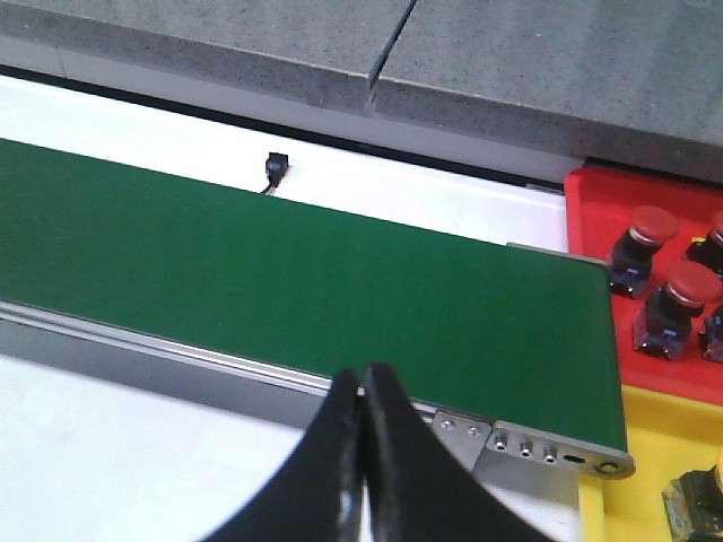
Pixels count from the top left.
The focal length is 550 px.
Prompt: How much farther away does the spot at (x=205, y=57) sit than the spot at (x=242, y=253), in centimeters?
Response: Looks like 16.5 cm.

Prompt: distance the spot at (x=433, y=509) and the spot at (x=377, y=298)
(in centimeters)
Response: About 31.0 cm apart.

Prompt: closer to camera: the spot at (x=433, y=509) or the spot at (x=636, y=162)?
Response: The spot at (x=433, y=509) is in front.

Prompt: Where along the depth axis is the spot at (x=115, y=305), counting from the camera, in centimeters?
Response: The camera is 35.8 cm from the spot at (x=115, y=305).

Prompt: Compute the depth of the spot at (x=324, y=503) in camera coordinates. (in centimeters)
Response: About 6.8 cm from the camera.

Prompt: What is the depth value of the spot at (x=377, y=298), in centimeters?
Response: About 37.6 cm from the camera.

